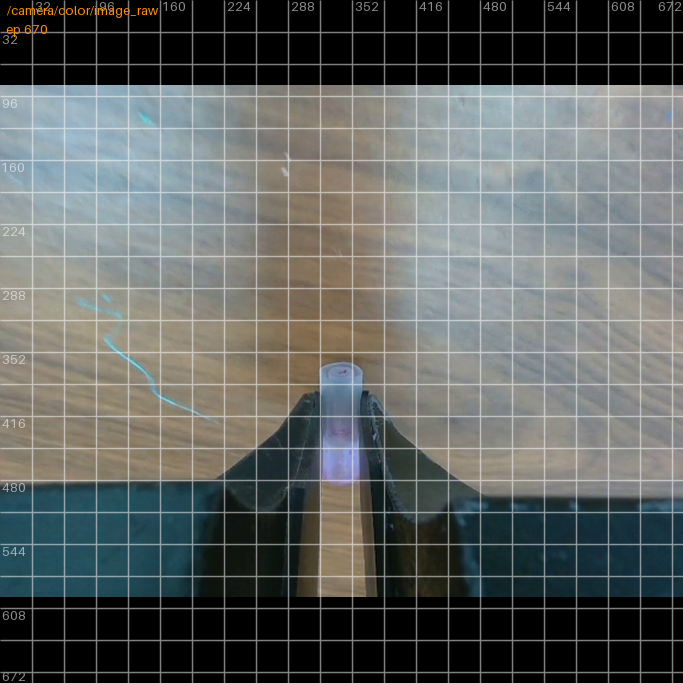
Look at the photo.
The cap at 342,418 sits 14.7 centimetres from the camera.
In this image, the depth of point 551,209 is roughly 13.0 centimetres.
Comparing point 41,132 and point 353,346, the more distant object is point 353,346.
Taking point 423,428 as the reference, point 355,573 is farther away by 4.4 centimetres.
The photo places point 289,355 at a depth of 15.3 centimetres.
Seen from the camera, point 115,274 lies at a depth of 13.7 centimetres.
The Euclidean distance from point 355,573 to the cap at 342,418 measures 10.8 centimetres.
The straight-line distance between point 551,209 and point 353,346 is 7.0 centimetres.
